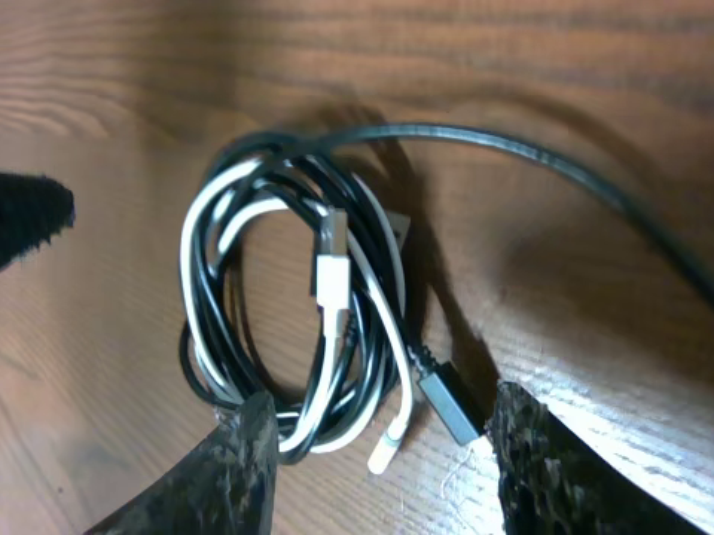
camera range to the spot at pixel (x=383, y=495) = 6.3in.
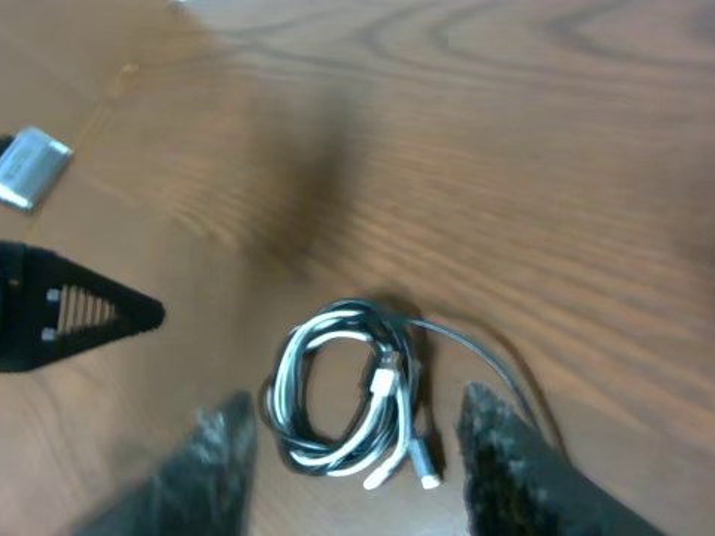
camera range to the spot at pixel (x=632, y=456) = 9.1in.
